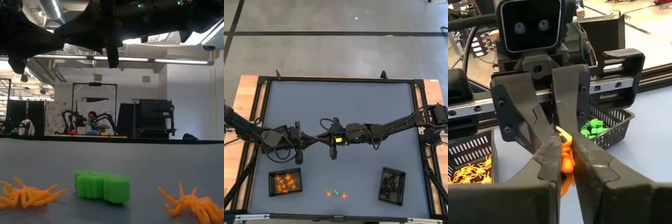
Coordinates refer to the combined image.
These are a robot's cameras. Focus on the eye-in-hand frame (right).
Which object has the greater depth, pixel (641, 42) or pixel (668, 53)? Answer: pixel (641, 42)
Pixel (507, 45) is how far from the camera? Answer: 15.9 centimetres
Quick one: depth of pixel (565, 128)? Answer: 12.6 centimetres
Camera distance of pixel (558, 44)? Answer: 17.2 centimetres
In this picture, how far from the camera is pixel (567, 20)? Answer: 16.3 centimetres
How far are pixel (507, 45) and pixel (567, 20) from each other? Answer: 5.2 centimetres
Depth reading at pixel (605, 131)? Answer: 31.2 centimetres
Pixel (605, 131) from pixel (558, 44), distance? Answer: 17.8 centimetres
